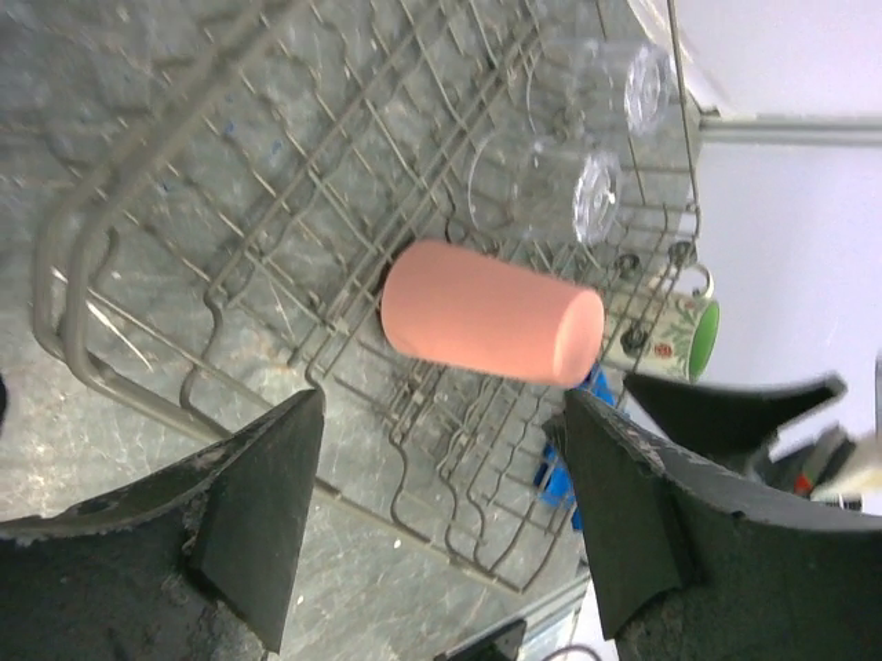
(1) Sliding the mug straight sideways in the image until it meets the salmon-pink tumbler, which direction would it travel: right or left?
Solution: left
(2) Which direction, left or right, would the salmon-pink tumbler need to go to end up on the other side of the mug as seen by the camera?
Solution: right
(3) Which direction should the mug be pushed, toward the camera or away from the camera, so it ends up the same distance from the lens as the salmon-pink tumbler?
Solution: toward the camera
